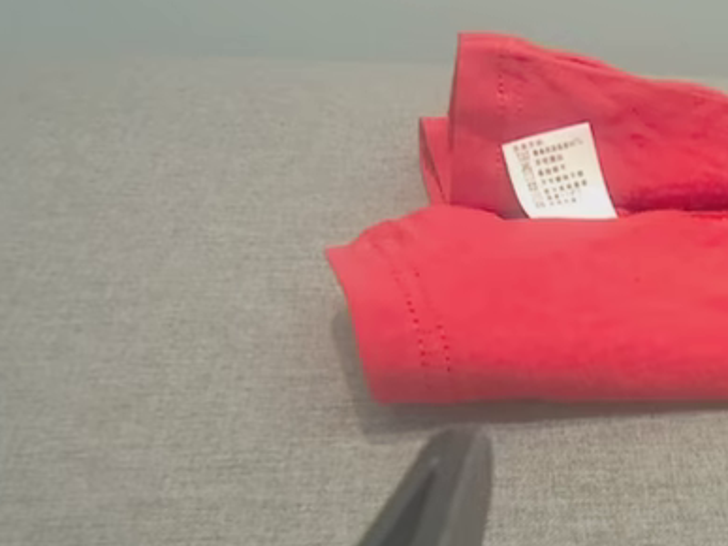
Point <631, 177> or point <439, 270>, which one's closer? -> point <439, 270>
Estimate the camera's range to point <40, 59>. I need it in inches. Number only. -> 16.8
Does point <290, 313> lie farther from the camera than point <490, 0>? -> no
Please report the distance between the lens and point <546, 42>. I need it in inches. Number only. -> 27.9
